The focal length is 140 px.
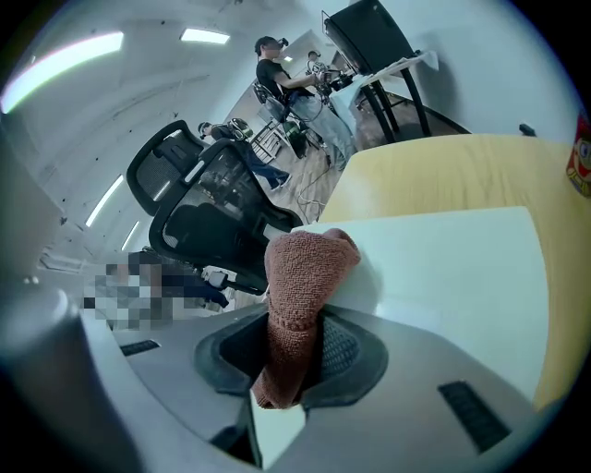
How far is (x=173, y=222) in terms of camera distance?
352 mm

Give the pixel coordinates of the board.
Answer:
[443, 276]

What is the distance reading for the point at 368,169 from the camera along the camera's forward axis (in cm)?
23.2

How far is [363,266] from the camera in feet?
0.325

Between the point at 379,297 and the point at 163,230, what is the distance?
1.692ft

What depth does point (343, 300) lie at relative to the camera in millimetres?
100

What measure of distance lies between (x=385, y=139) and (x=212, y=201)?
1.889 m

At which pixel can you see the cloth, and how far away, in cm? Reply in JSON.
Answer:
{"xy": [300, 285], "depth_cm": 7.5}

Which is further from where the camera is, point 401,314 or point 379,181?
point 379,181

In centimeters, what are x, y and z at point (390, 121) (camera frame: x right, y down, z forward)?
(111.9, -130.7, 117.1)

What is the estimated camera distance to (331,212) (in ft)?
0.808

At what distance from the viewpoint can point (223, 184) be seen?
0.506 meters

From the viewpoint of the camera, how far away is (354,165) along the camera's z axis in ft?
0.878

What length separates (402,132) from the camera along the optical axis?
44.67 inches

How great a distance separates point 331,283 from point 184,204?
1.626 feet

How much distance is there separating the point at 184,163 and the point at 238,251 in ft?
1.301

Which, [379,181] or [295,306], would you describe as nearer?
[295,306]

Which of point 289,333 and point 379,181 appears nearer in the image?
point 289,333

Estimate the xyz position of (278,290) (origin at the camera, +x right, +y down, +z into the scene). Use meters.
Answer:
(-0.009, 0.033, 0.077)
